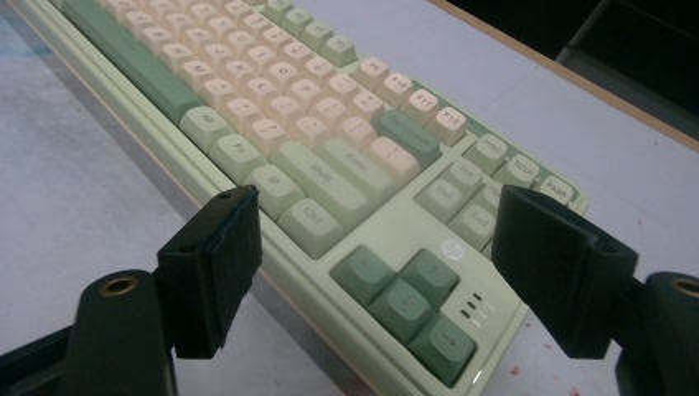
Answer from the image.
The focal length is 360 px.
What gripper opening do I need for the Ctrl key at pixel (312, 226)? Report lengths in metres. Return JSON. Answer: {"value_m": 0.022}
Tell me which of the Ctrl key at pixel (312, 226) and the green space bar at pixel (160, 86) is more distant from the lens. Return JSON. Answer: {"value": "green space bar"}
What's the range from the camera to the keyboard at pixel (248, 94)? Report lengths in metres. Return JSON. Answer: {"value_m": 0.186}
